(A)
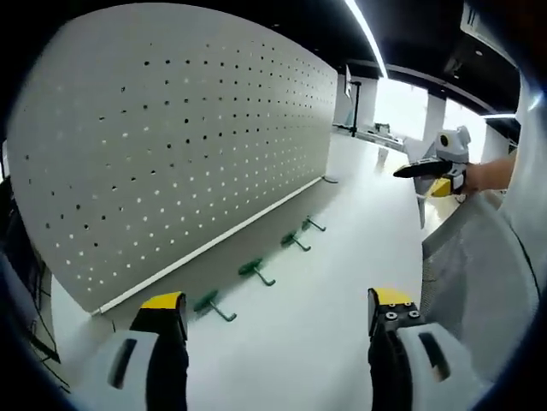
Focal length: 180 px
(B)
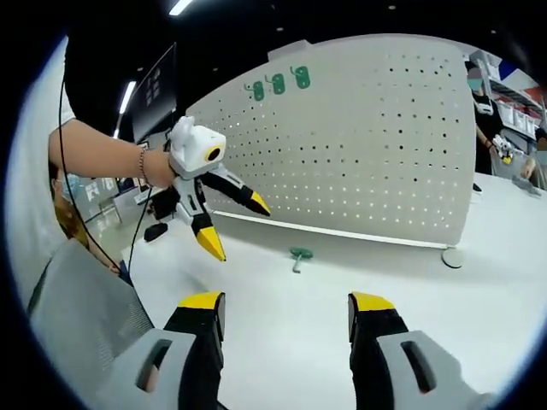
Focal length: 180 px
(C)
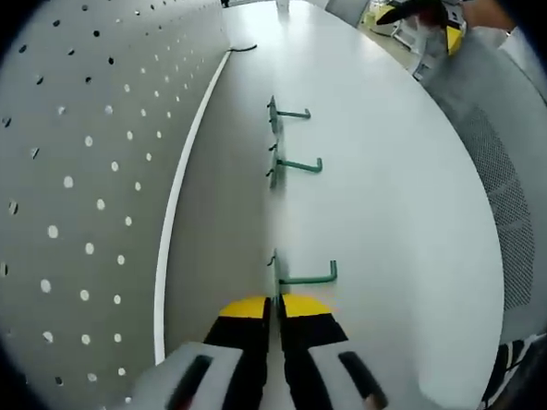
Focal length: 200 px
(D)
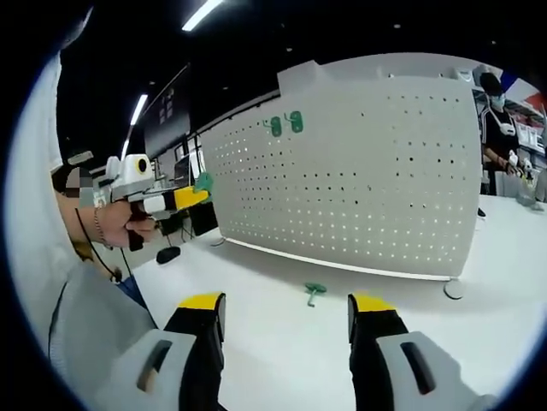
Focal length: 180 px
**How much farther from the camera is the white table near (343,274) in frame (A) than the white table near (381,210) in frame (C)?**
11.7 cm

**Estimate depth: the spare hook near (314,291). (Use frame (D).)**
31.1 cm

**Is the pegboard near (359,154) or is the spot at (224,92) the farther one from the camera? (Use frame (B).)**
The spot at (224,92)

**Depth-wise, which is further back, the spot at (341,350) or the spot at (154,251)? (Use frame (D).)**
The spot at (154,251)

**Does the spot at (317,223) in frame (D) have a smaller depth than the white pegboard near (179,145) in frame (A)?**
No

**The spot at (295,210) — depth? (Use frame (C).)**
14.8 cm

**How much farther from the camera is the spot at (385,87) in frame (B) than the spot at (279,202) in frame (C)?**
4.7 cm

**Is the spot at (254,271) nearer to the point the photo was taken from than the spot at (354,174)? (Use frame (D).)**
No

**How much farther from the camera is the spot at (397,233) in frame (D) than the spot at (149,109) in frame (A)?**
14.8 cm

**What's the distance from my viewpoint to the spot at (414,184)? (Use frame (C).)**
14.6 cm

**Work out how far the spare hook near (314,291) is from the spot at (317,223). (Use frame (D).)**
14.2 cm

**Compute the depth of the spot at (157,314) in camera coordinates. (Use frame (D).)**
27.0 cm

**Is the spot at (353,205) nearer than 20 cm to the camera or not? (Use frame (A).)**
No

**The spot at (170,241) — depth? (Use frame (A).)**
22.4 cm

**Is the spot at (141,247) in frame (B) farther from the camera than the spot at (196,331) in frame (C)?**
Yes

